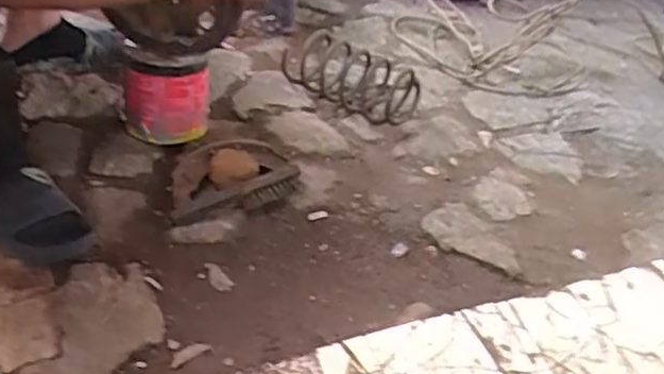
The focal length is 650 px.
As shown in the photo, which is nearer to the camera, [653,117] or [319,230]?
[319,230]

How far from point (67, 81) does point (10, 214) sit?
0.342 metres

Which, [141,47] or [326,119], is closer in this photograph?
[141,47]

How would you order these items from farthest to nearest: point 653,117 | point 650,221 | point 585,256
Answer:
point 653,117 > point 650,221 > point 585,256

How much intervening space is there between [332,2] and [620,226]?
0.893m

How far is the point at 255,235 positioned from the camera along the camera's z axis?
1.048m

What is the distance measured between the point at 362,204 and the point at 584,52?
0.763 meters

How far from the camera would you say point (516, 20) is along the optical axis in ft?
5.265

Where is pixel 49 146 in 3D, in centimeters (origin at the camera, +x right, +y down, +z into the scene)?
(-46.5, -6.7, 107.9)

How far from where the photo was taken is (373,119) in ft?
4.333

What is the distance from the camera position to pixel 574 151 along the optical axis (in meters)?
1.372

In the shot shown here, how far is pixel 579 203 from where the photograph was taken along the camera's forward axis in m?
1.224

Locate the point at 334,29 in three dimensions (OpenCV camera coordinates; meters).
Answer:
(0.005, -0.366, 1.514)

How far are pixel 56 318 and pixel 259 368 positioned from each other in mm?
267

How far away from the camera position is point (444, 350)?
932 millimetres

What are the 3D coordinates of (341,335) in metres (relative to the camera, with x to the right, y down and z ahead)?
(0.014, 0.211, 0.931)

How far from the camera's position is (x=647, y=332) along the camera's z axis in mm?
996

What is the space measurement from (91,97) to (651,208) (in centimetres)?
107.0

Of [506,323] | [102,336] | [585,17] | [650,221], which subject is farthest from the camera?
[585,17]

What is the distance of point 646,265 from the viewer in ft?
3.643

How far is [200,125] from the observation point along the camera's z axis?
1173 millimetres

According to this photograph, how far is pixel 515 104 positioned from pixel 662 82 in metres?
0.441
